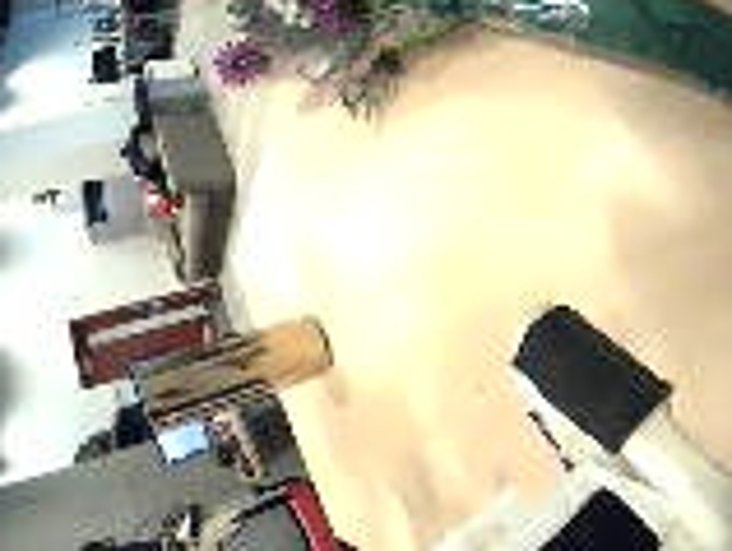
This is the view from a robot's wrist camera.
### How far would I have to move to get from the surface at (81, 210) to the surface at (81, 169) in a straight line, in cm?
About 140.7 cm.

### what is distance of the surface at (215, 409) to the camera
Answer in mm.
About 435 mm.

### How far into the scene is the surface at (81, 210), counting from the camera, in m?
About 3.836 m.

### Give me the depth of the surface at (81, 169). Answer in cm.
About 283.2 cm.

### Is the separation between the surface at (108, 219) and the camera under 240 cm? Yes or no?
No.

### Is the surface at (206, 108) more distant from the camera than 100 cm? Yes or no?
Yes.

